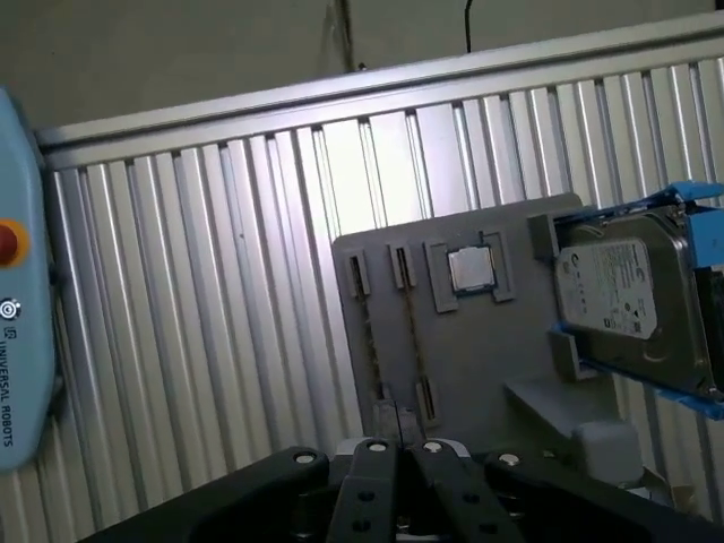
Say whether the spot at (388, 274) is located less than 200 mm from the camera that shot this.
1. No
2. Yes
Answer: 1
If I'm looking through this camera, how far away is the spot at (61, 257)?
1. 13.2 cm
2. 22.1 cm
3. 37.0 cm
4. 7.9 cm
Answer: 3
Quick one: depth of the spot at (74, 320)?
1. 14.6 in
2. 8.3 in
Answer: 1
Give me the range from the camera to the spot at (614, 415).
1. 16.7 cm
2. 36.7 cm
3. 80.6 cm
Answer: 2
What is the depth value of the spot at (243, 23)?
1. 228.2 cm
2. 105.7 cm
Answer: 2
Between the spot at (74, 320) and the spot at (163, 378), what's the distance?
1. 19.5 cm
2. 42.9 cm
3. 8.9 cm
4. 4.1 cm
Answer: 3
